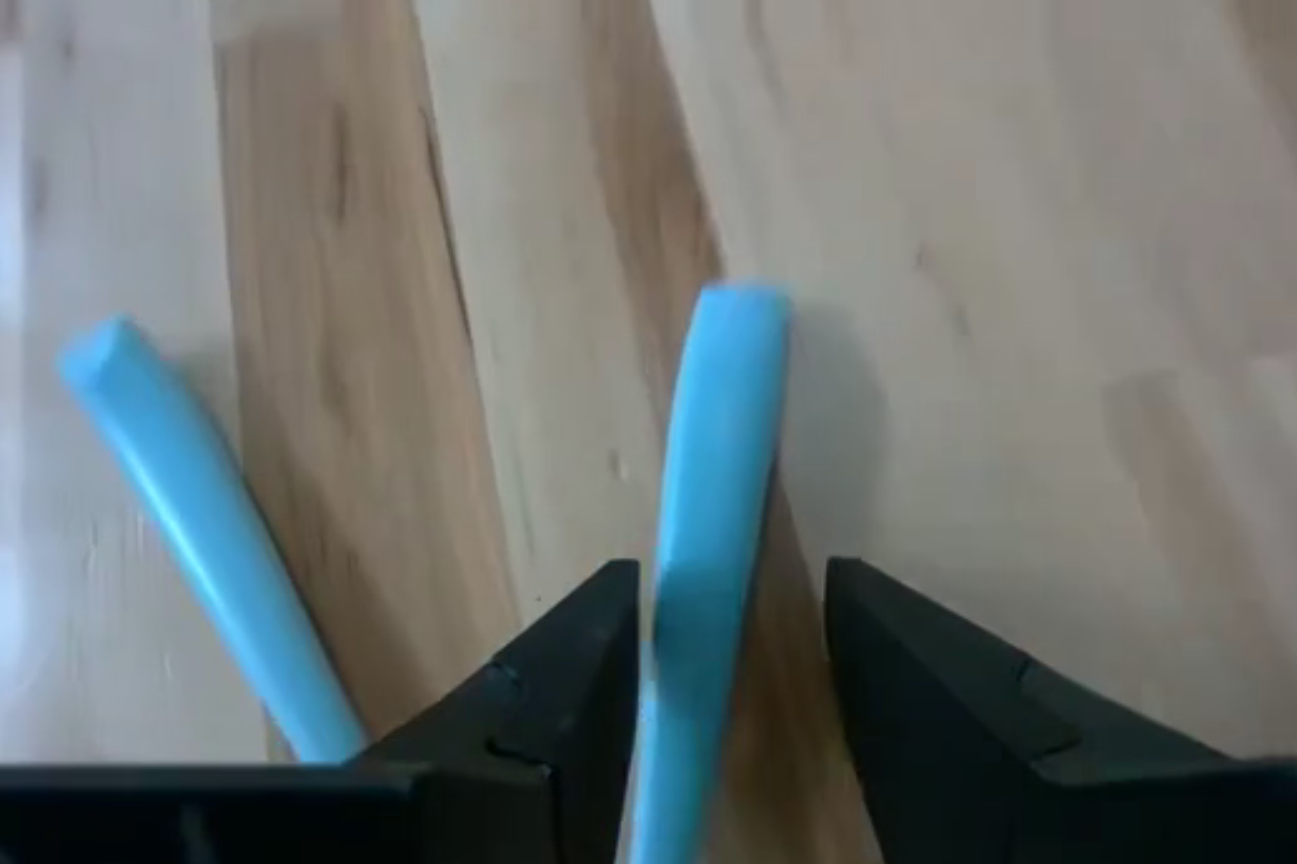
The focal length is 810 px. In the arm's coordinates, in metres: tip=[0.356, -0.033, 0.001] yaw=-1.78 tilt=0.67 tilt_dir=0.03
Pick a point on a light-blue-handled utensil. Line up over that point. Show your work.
Light-blue-handled utensil: pixel (707, 542)
Spot straight below the gripper: (744, 602)
Gap right in the picture ≈ -0.005 m
Gap up in the picture ≈ 0.008 m
Picture right, in the arm's axes = (cos(yaw), sin(yaw)) = (cos(-1.78), sin(-1.78)) = (-0.208, -0.978)
Picture up, in the arm's axes = (-sin(yaw), cos(yaw)) = (0.978, -0.208)
Move = gap right × picture right + gap up × picture up = -0.005 × (-0.208, -0.978) + 0.008 × (0.978, -0.208) = (0.009, 0.003) m
Goal = tip + move = (0.356, -0.033) + (0.009, 0.003) = (0.365, -0.030) m
Length of the move = √(0.009² + 0.003²) = 0.009 m
Lined up before the move (within 0.02 m)? 0.009 < 0.02, so yes
